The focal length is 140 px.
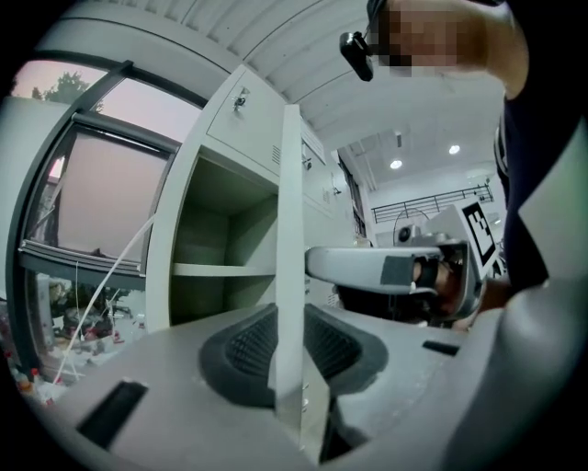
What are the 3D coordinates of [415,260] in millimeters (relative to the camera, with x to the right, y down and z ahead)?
(86, 18, 78)

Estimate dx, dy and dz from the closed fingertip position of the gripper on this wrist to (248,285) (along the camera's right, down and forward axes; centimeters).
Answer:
(-16.2, 11.8, 33.9)

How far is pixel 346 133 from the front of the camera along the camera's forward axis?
1.347 meters

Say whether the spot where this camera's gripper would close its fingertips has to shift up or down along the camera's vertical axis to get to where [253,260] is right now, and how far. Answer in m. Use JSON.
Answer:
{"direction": "down", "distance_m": 0.032}

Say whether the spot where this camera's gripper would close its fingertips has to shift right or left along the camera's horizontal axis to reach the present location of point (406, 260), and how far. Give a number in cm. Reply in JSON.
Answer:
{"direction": "right", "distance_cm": 6.7}

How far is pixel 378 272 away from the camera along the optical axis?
0.081m

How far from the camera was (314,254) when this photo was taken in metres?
0.102

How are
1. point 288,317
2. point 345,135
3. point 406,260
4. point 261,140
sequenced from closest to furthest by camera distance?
point 406,260, point 288,317, point 261,140, point 345,135

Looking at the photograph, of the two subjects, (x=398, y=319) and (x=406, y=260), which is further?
(x=398, y=319)

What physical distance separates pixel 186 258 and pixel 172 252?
0.406 meters

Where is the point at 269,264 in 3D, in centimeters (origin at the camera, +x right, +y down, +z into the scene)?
(-7.0, 8.6, 40.3)

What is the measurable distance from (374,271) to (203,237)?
0.629 meters

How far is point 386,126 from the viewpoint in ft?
3.720

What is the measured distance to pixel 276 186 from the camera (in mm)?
348

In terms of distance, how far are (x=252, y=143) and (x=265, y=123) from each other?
119 millimetres

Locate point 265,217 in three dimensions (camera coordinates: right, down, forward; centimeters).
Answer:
(-9.1, -6.0, 45.1)

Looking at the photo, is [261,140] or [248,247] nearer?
[261,140]

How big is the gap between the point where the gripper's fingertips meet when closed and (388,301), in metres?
0.092

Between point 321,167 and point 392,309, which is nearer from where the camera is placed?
point 392,309

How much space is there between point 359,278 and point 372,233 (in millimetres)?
6148

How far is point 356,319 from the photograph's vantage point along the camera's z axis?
3.05 inches

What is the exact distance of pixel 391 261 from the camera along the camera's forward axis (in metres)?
0.080

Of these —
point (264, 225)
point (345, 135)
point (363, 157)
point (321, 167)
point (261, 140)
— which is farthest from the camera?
point (363, 157)

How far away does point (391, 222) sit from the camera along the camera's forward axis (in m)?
5.291

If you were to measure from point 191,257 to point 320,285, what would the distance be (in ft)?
1.663

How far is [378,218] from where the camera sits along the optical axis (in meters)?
5.626

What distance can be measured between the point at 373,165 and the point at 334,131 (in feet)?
14.583
